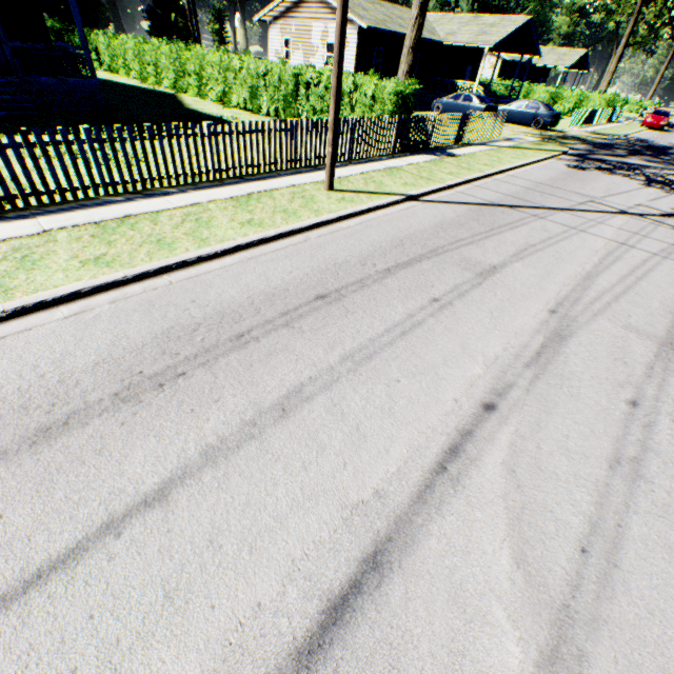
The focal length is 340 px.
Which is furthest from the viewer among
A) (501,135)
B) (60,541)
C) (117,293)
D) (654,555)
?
(501,135)

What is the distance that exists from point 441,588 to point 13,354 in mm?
4668

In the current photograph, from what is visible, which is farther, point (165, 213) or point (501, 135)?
point (501, 135)

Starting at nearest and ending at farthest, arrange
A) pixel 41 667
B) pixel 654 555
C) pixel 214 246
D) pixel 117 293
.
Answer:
pixel 41 667, pixel 654 555, pixel 117 293, pixel 214 246

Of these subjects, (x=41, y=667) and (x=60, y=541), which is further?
(x=60, y=541)

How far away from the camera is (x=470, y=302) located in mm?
5273

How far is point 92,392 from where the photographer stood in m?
3.34

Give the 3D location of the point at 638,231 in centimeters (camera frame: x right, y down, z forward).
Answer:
(787, -276, 879)

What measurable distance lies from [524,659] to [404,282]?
4.54m

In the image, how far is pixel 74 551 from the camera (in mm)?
2309

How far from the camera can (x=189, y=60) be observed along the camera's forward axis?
1994 centimetres

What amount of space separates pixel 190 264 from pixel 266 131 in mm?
5661

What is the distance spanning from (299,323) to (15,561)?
3237 millimetres

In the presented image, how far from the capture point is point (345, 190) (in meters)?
8.81

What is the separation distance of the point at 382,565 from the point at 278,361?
224cm

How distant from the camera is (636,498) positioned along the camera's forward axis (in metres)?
2.98

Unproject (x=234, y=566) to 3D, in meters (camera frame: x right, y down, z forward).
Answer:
(-0.71, 1.58, 2.33)

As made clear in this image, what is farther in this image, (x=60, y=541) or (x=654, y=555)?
(x=654, y=555)

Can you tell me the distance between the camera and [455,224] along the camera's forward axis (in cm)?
791

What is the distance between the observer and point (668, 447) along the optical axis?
3449mm

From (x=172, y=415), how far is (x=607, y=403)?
469 centimetres

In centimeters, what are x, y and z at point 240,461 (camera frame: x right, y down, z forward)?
(-83, 108, 291)

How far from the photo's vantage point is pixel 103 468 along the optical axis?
2.77 m
